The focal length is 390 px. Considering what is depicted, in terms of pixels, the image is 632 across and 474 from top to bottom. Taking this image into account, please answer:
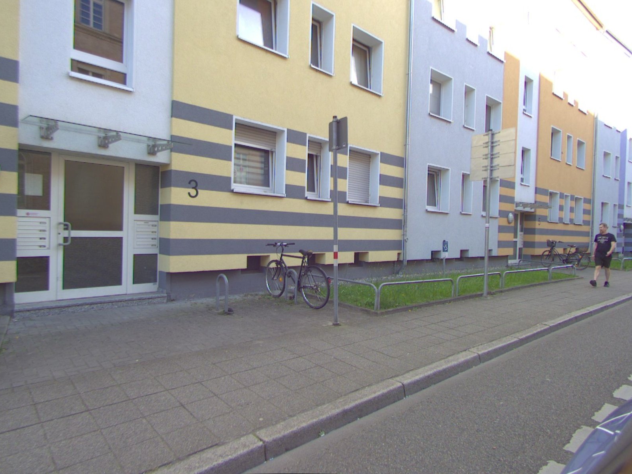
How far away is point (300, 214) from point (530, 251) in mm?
13084

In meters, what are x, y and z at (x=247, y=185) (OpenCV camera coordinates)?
(-1.40, -1.01, 7.83)

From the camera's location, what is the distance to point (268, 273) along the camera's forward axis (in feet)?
25.5

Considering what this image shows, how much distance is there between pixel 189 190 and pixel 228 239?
3.70 feet

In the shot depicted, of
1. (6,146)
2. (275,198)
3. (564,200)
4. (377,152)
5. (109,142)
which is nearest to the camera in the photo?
(6,146)

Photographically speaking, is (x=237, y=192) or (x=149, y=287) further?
(x=237, y=192)

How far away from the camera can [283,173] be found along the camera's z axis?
26.6 ft

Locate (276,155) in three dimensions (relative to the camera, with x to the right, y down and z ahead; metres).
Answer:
(-0.85, -1.66, 8.22)

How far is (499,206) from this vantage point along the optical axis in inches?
585

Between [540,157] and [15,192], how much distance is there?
18.2m

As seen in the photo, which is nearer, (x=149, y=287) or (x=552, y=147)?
(x=149, y=287)

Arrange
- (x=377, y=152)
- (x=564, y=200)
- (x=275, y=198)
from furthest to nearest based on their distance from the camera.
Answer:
1. (x=564, y=200)
2. (x=377, y=152)
3. (x=275, y=198)

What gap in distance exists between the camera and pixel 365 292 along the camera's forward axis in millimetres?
7578

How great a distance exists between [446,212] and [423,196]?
4.40 ft

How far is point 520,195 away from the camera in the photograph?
16024 mm

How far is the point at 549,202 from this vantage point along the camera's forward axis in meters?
17.7

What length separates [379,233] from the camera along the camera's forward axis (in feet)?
34.0

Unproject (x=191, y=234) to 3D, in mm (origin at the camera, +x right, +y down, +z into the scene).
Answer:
(-2156, -37, 6651)

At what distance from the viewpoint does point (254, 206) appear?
7.60 metres

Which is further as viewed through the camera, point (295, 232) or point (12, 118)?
point (295, 232)

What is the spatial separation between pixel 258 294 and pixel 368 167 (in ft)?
15.7

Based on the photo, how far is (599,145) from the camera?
71.0 ft

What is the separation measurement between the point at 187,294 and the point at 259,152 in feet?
10.6
